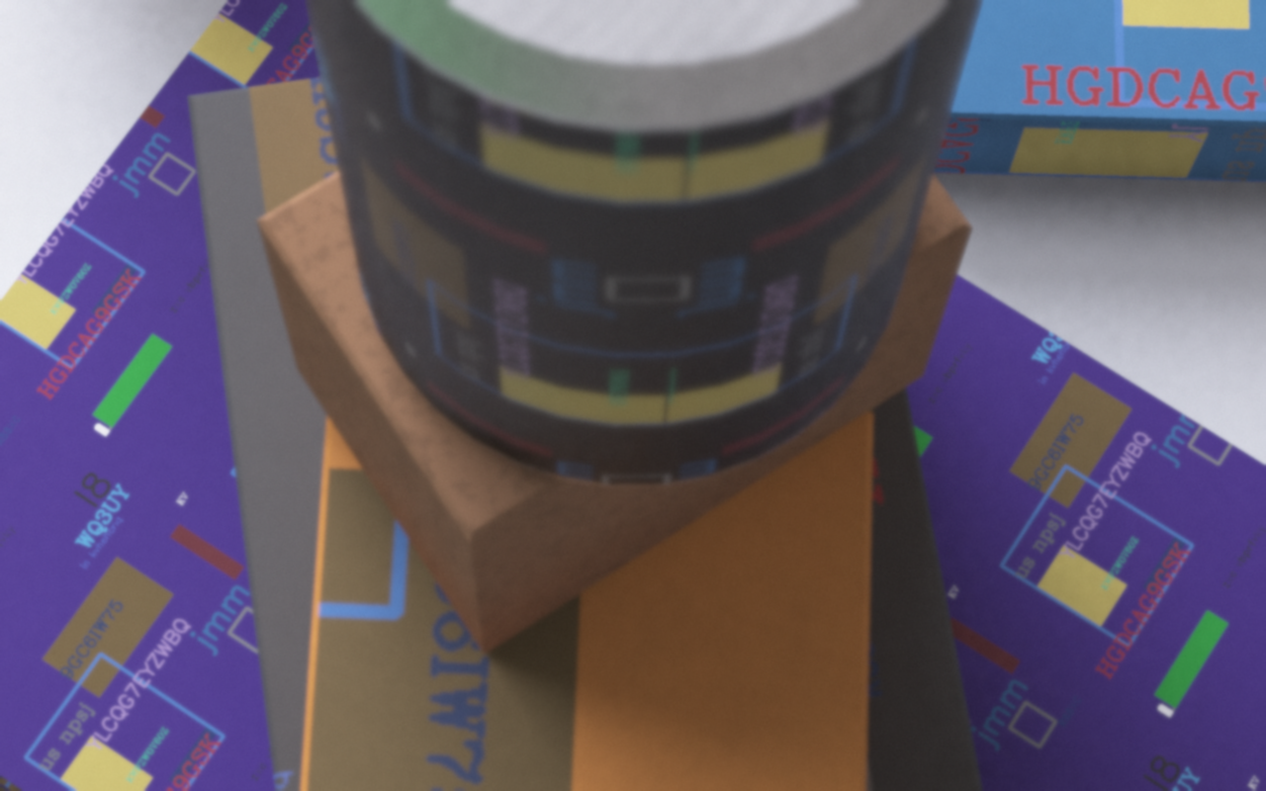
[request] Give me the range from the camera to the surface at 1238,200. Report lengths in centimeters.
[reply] approx. 63.3 cm
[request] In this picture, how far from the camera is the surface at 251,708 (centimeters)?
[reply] approx. 57.2 cm
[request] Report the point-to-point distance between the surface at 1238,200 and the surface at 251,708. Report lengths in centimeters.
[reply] approx. 21.1 cm
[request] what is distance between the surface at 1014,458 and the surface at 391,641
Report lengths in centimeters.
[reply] approx. 17.0 cm
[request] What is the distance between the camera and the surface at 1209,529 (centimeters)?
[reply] approx. 58.4 cm
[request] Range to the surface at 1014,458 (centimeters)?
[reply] approx. 58.7 cm
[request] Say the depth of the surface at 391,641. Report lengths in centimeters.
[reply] approx. 45.1 cm
